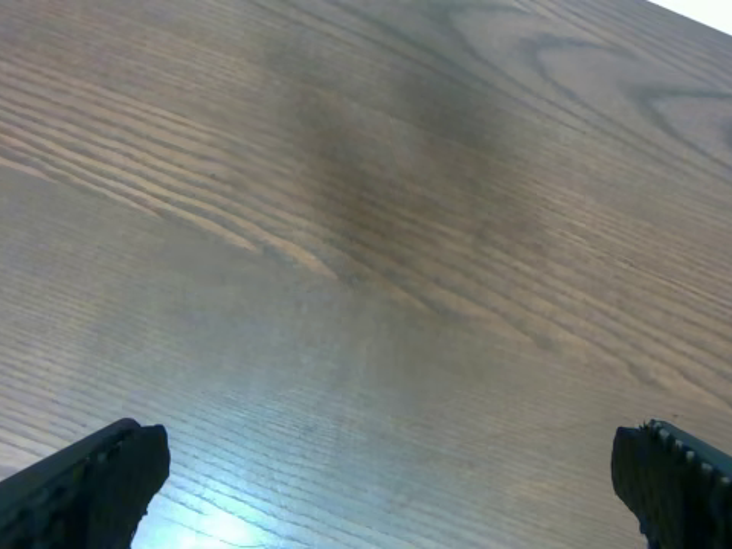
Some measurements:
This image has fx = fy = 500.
Input: Tell me how far into the scene the spot at (331, 263) sits, measured from the camera. Measure in centimeters.
Output: It's roughly 37.6 centimeters from the lens.
Input: What's the z-distance of the spot at (49, 317) from the camera (centimeters)?
Output: 35.1 centimeters.
Input: How far back from the lens is the spot at (711, 417) (centimeters)?
Output: Its depth is about 38.2 centimeters.
Input: Camera-to-spot at (661, 237) range (centimeters)?
Output: The spot at (661, 237) sits about 40.7 centimeters away.
Input: How far away does the spot at (102, 31) sit from the point where this was shot (centimeters)?
Output: 39.4 centimeters from the camera.
Input: Give me the depth of the spot at (412, 128). Measure in centimeters.
Output: Around 40.3 centimeters.
Input: The spot at (580, 168) is how far from the camera (centimeters)?
Output: I'd say 41.1 centimeters.
